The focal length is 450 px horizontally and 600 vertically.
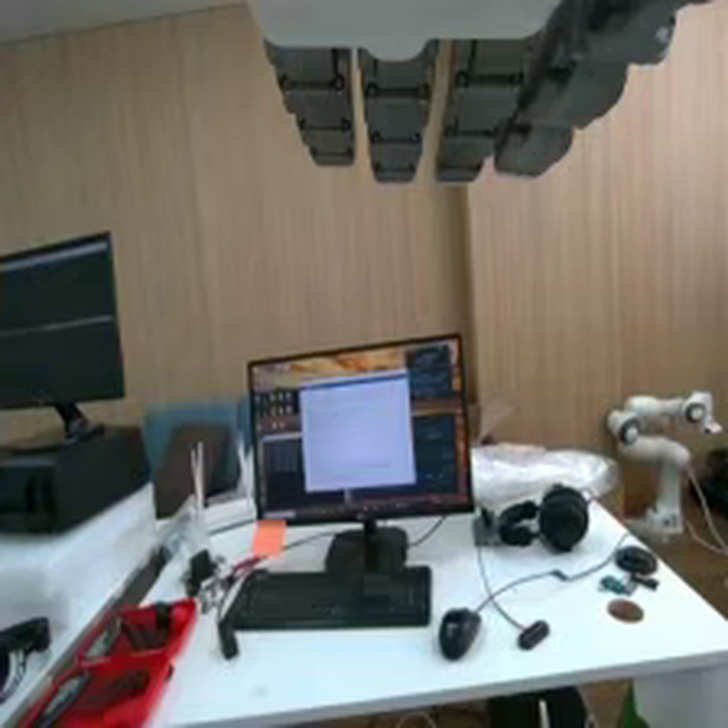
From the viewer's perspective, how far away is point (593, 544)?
3.331 ft

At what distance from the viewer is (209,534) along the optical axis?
1.323m

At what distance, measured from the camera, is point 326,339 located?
8.629 ft

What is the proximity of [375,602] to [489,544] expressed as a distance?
32.5 centimetres

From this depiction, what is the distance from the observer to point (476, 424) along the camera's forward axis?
216.3 cm

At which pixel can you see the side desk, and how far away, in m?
(349, 664), 0.792 m

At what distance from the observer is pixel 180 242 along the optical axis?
2594 millimetres

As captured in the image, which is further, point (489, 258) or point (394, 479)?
point (489, 258)

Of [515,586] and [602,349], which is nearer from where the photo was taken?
[515,586]

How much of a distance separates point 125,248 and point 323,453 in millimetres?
2106

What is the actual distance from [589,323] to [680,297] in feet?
1.833

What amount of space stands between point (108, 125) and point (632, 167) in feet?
9.728

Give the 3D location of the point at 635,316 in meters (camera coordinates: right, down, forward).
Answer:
(1.493, -0.192, 2.477)

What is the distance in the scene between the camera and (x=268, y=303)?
8.579 ft

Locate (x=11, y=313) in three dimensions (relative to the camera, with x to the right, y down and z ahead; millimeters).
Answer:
(-971, -100, 1200)

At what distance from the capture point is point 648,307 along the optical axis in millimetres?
2478

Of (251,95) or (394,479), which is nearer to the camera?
(394,479)

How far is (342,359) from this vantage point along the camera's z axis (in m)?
1.091
